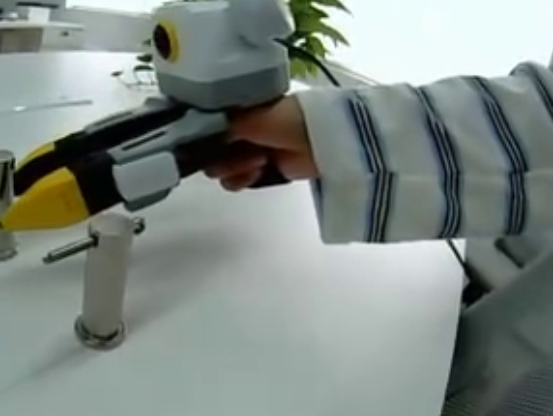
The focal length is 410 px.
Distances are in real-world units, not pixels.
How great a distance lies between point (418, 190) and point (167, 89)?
172mm

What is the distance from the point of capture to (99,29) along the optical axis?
3.327 m

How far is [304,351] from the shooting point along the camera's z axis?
0.758 feet

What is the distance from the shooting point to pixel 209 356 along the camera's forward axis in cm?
19.9

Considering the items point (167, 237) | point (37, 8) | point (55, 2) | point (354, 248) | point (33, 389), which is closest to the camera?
point (33, 389)

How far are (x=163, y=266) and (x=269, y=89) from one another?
13.0 centimetres

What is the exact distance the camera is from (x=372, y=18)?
235.3cm

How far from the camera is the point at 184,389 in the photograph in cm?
17.4

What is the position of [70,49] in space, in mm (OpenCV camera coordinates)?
(-1614, -1436, 2979)

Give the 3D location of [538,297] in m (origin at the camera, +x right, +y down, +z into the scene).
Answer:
(0.237, 0.060, 0.305)

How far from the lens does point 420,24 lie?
224.6cm

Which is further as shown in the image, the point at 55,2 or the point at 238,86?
the point at 55,2

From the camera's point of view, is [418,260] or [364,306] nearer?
[364,306]

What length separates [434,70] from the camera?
7.489 feet

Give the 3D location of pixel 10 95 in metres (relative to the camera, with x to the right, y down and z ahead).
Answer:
(-0.393, -0.199, 0.526)

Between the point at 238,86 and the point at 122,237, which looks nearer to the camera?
the point at 122,237

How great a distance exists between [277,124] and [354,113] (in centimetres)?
5.3

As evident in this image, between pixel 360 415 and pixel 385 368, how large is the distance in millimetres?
51

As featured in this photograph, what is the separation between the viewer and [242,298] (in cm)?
25.6

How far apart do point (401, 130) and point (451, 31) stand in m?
2.413

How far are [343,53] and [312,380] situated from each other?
255.3 centimetres

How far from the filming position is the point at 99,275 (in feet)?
0.534

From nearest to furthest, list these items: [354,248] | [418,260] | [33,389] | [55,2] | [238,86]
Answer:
[33,389] < [238,86] < [354,248] < [418,260] < [55,2]
